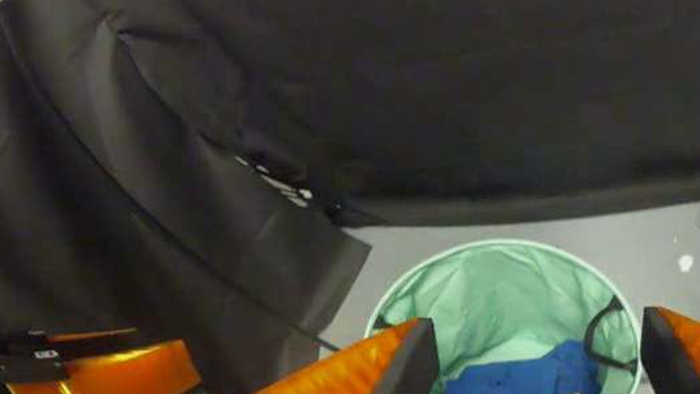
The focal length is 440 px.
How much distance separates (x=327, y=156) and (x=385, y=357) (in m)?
1.025

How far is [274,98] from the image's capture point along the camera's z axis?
1.014m

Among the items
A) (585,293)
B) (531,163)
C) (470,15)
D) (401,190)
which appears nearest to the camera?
(585,293)

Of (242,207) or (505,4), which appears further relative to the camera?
(242,207)

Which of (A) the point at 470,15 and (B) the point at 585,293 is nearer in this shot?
(B) the point at 585,293

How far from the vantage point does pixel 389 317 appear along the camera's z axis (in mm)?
668

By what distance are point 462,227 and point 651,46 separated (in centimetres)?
80.6

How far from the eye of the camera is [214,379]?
0.980 meters

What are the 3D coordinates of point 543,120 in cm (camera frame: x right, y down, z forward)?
(43.1, -19.5, 88.2)

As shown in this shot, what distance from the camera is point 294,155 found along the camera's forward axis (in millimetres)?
1170

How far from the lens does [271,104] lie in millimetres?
1039

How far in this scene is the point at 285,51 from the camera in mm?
880

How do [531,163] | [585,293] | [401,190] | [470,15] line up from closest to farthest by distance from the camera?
[585,293] < [470,15] < [531,163] < [401,190]

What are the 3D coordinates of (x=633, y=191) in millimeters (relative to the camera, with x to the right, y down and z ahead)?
(766, -1, 990)

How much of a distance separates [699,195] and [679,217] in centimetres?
9.7

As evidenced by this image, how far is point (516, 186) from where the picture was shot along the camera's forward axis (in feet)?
3.549

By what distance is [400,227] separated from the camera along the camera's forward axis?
1.367 m

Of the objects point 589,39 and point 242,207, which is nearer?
point 589,39

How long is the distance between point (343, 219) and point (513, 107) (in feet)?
2.339

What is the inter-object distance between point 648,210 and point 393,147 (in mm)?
766

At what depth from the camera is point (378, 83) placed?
89.8cm

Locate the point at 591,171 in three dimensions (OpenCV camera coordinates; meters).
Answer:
(0.615, -0.067, 0.978)

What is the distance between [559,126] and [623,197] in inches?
14.20
